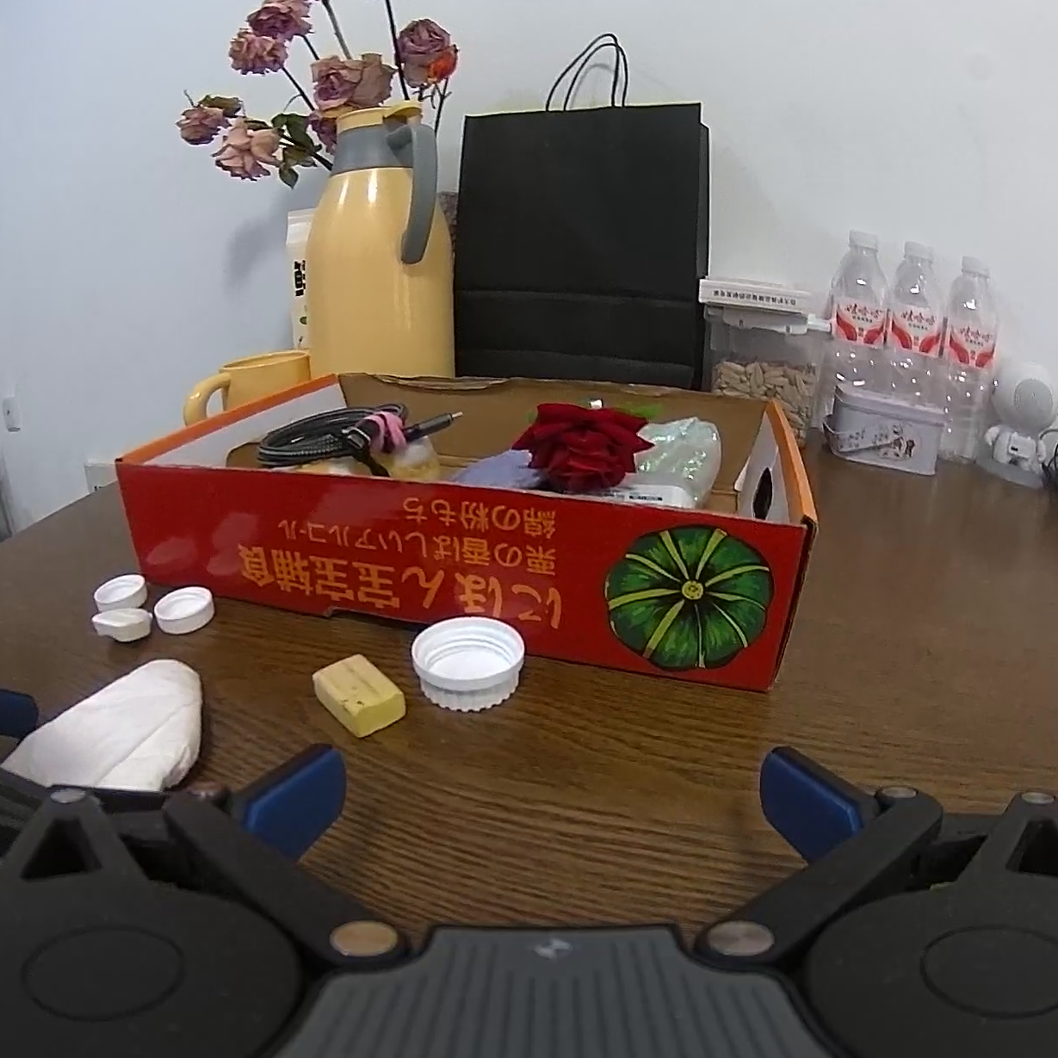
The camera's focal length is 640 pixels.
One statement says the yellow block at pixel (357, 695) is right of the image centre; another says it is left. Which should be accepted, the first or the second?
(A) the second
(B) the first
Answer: A
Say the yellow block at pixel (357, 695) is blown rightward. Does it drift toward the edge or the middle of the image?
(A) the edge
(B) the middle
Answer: B
